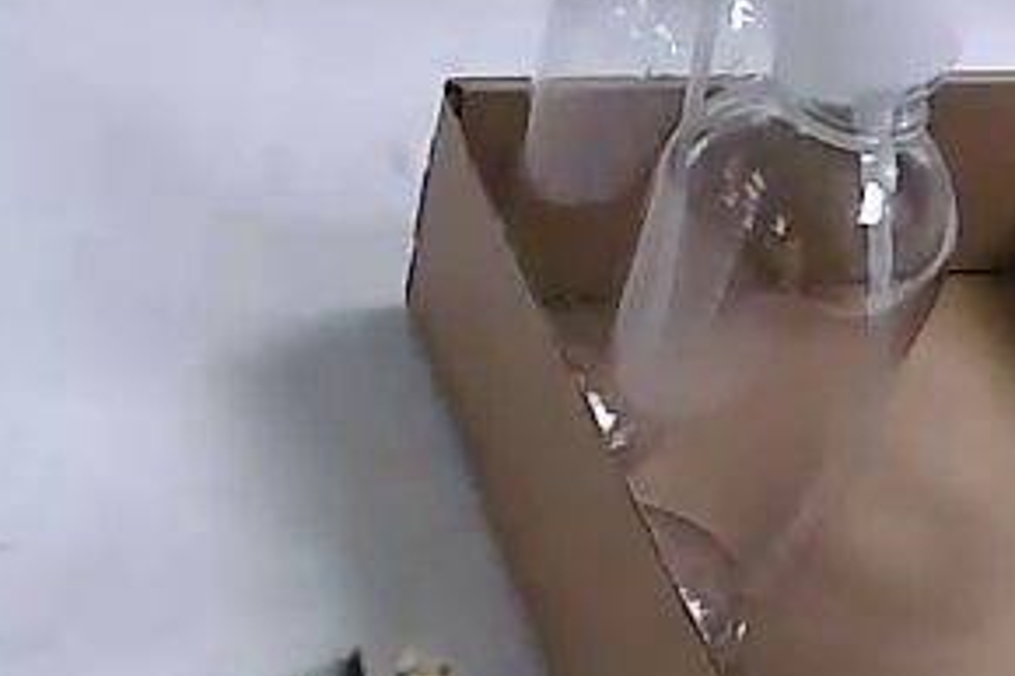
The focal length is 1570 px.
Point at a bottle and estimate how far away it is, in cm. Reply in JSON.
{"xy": [803, 222], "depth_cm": 21.2}
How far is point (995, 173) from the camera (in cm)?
34.4
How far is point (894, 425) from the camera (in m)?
0.322
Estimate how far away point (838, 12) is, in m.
0.194
